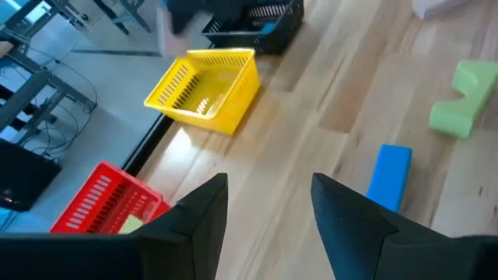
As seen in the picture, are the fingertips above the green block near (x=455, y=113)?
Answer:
No
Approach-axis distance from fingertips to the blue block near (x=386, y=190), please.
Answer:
0.086 meters
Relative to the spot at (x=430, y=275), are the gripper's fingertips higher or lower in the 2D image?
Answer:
Higher
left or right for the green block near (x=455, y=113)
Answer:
Right
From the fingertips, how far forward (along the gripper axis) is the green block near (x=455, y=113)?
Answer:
0.103 meters
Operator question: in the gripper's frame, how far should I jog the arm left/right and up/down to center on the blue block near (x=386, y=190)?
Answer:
Right 0.102 meters, down 0.053 meters
